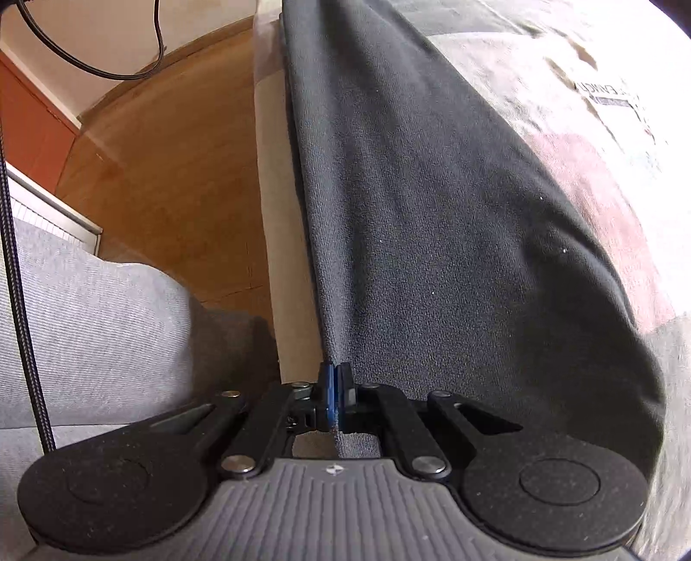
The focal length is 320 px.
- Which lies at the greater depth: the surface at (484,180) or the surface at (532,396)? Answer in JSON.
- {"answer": "surface at (484,180)"}
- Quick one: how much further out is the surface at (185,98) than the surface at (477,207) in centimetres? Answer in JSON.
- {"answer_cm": 90.9}
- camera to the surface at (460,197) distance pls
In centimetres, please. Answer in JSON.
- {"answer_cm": 20.1}
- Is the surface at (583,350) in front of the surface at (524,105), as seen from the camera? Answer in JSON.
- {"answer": true}
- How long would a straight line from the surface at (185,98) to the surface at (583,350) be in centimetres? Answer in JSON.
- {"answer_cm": 154.5}
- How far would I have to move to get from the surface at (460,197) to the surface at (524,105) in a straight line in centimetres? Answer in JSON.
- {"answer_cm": 15.9}
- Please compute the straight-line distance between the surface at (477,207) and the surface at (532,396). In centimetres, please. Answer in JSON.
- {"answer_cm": 12.8}
